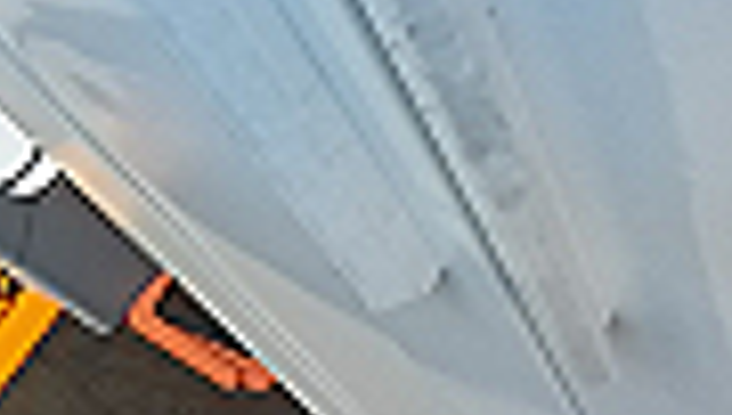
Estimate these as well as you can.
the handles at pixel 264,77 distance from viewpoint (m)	0.204
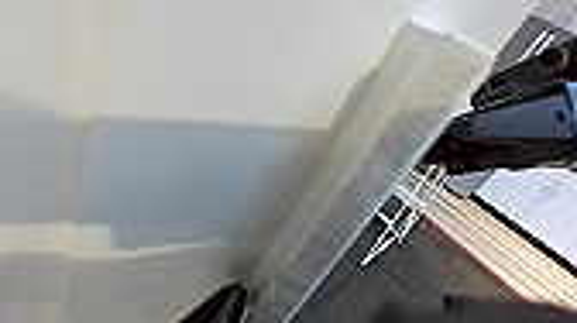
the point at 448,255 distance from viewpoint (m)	2.312
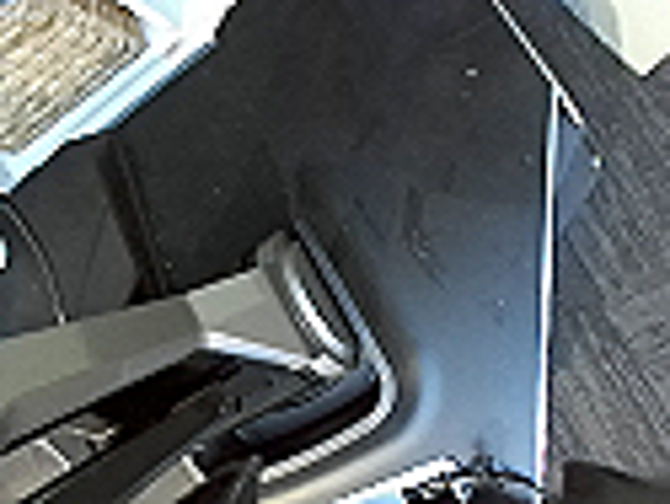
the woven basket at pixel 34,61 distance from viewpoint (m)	0.608
